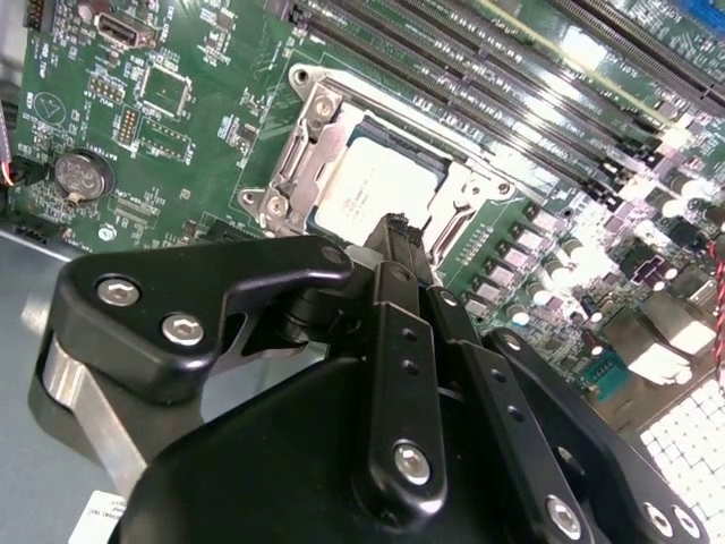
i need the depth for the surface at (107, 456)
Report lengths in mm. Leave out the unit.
70

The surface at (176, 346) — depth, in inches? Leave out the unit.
2.7

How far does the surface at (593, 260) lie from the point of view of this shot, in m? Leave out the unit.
0.208

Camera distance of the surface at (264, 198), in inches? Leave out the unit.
7.5

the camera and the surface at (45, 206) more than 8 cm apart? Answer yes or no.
yes

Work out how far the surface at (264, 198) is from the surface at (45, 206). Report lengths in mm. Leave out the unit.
102

